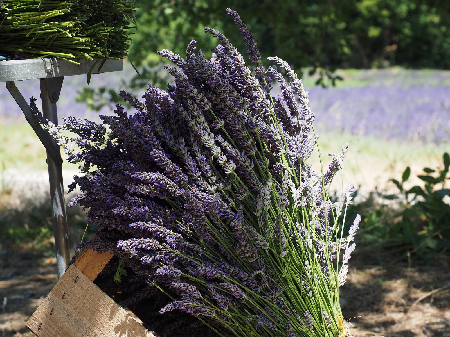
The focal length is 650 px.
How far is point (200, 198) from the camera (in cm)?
120.3
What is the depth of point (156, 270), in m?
1.18
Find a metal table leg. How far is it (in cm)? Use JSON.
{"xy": [56, 176], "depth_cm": 139.5}
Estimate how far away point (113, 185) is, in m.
1.25
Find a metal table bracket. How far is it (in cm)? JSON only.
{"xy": [35, 123], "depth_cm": 132.0}
